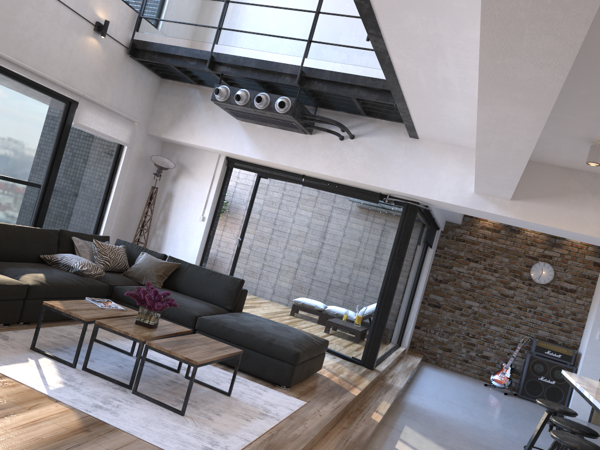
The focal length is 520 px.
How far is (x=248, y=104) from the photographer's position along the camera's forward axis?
220 inches

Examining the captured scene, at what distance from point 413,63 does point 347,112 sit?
2291mm

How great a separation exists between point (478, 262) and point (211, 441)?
682cm

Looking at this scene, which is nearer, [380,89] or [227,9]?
[380,89]

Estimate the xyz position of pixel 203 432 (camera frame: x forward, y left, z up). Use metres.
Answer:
(3.08, 0.57, -1.18)

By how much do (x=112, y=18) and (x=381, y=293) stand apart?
172 inches

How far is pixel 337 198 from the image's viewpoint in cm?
680

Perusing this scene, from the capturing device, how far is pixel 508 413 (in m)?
6.73

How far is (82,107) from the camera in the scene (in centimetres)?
570

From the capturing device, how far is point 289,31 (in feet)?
18.0

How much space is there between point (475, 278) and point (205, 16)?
592cm

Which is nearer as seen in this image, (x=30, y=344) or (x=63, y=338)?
(x=30, y=344)

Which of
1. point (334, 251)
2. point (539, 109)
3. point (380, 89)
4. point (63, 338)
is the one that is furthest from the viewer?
point (334, 251)

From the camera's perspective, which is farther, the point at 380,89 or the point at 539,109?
the point at 380,89

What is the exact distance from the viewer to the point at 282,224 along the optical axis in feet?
23.8

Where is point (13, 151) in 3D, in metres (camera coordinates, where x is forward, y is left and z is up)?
(5.15, 2.84, 0.81)

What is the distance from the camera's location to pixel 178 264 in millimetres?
5597

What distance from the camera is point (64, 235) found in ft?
17.4

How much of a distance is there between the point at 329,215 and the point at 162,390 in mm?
3767

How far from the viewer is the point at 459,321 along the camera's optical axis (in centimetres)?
878

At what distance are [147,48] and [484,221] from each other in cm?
596

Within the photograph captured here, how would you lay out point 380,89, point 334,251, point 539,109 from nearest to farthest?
point 539,109, point 380,89, point 334,251

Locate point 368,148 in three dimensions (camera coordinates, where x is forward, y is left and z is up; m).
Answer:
(5.86, -0.78, 0.95)
